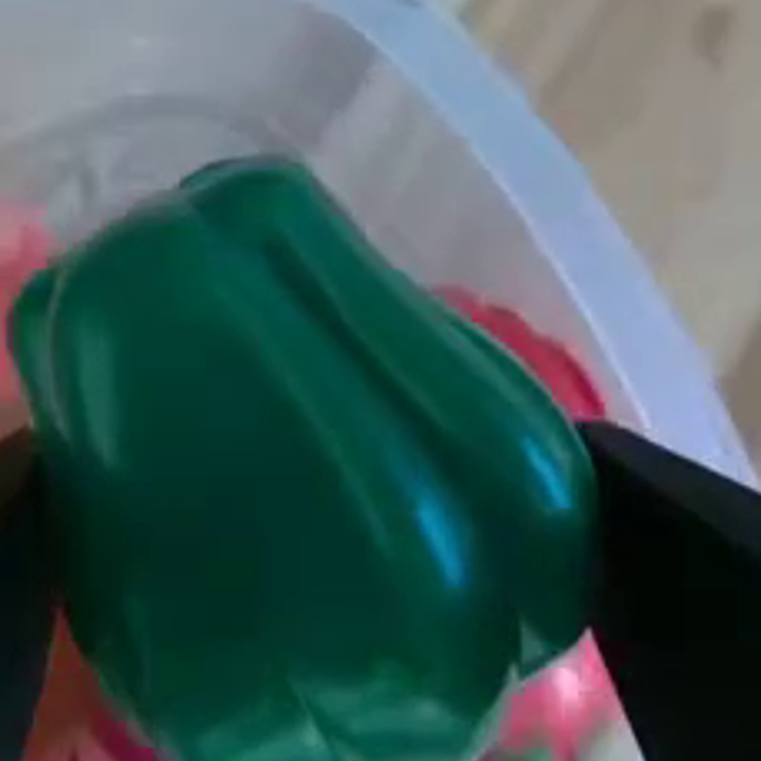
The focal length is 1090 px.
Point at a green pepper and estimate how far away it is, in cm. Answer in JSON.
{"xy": [320, 463], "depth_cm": 8.1}
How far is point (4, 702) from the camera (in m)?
0.085
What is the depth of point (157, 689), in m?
0.086
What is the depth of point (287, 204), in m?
0.092
